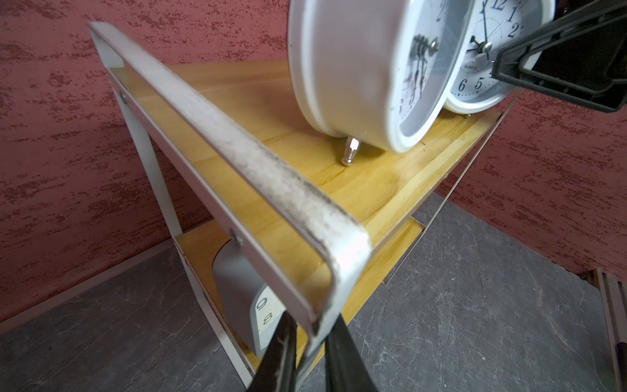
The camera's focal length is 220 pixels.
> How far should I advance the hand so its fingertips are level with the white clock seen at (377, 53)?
1.5 centimeters.
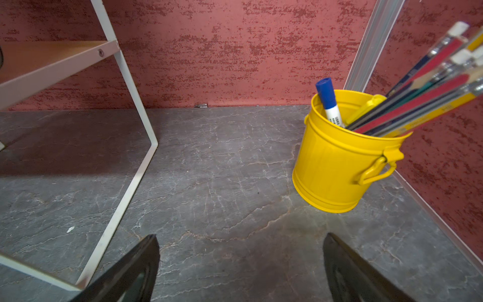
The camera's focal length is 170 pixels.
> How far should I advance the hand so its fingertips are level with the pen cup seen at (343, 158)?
8.6 centimeters.
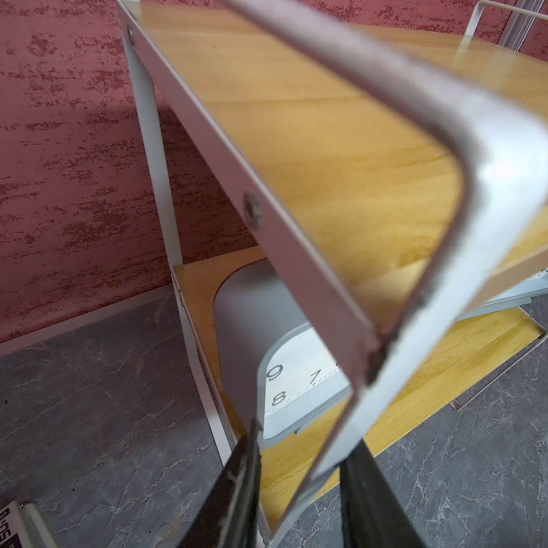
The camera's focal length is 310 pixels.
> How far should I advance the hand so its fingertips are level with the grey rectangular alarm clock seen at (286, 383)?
5.1 centimeters.
